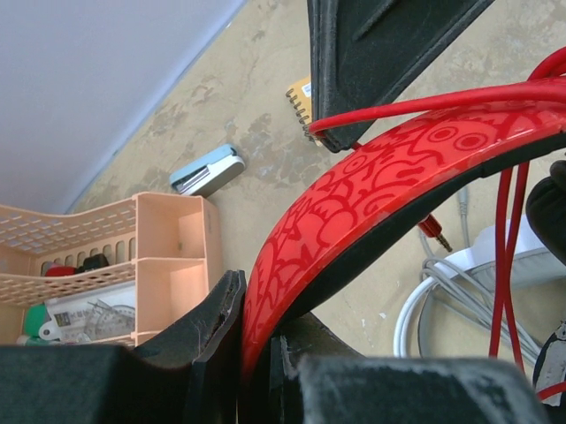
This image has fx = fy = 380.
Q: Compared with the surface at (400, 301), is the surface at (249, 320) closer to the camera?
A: yes
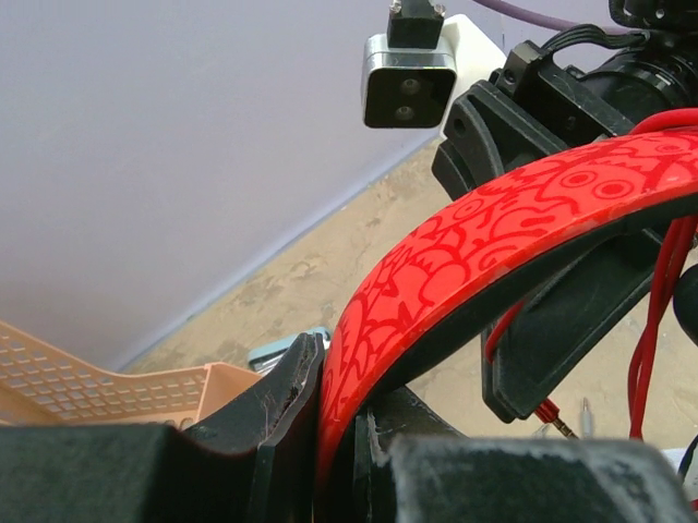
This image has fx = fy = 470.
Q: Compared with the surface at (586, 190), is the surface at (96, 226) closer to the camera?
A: no
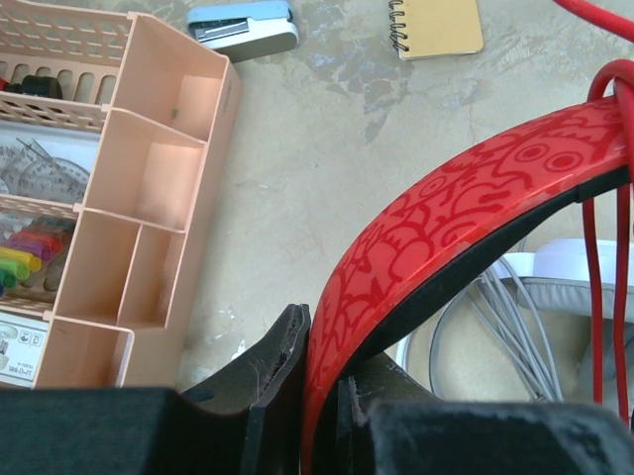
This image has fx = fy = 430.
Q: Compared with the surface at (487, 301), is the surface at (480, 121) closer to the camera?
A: no
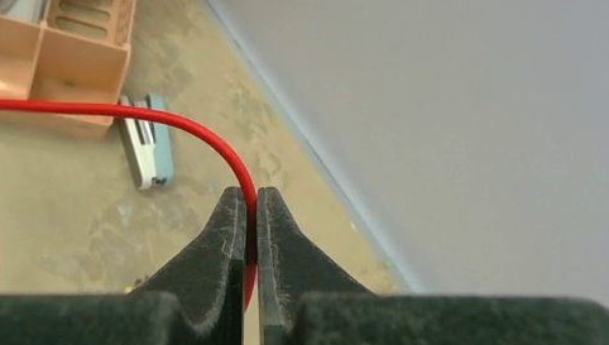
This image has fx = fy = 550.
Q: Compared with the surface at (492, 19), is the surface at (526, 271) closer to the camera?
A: no
